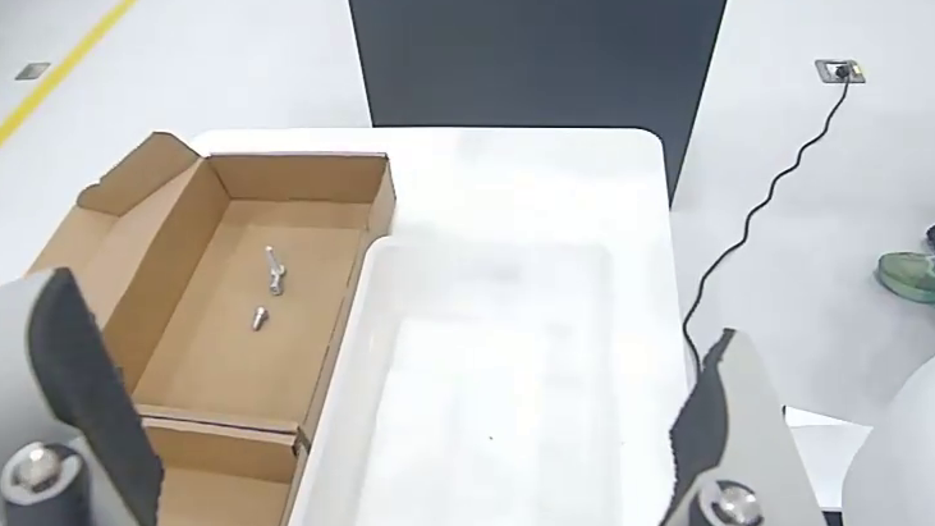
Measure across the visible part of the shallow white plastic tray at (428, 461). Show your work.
Actual size ≈ 23.5 cm
Endpoints: (308, 458), (616, 467)
Apparent size = √((616 - 308)² + (467 - 458)²) = 308 px
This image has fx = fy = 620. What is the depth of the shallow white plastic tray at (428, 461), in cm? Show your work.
Depth = focal length · actual size / apparent size = 620 · 23.5 / 308 = 47.3 cm
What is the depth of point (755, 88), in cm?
183.8
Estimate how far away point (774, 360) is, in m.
1.27
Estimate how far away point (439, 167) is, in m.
0.71
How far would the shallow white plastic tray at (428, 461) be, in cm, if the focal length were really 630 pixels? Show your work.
Depth = focal length · actual size / apparent size = 630 · 23.5 / 308 = 48.1 cm
